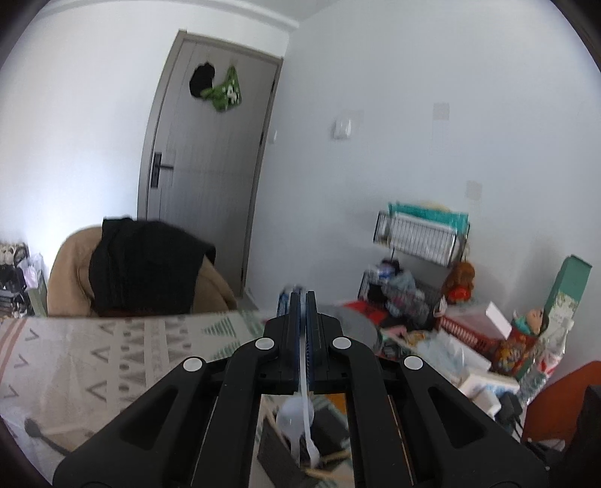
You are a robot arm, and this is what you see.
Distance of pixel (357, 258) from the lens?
about 0.939 m

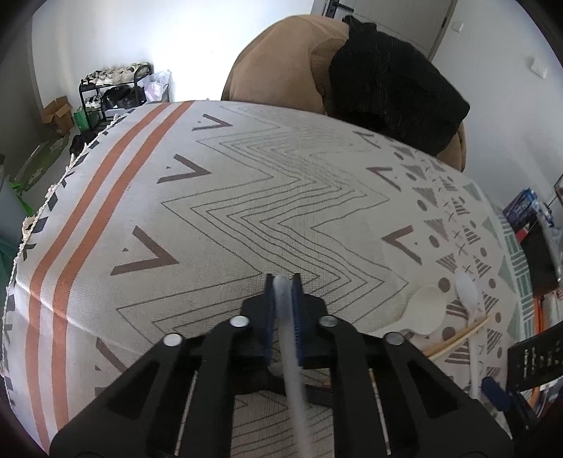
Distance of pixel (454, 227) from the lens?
about 0.205 m

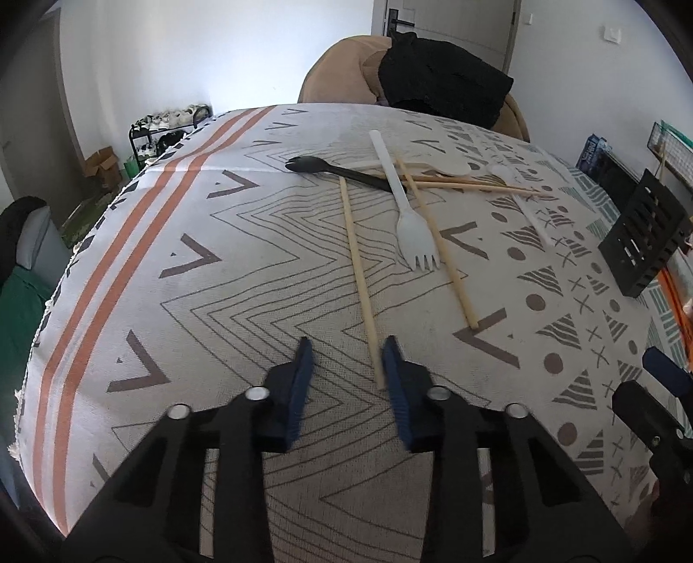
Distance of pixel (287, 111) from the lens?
about 0.370 m

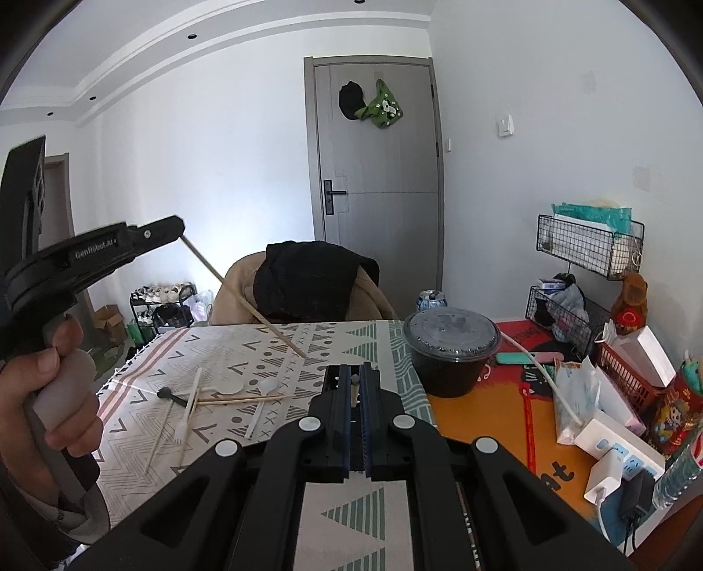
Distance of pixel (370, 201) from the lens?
about 1.691 m

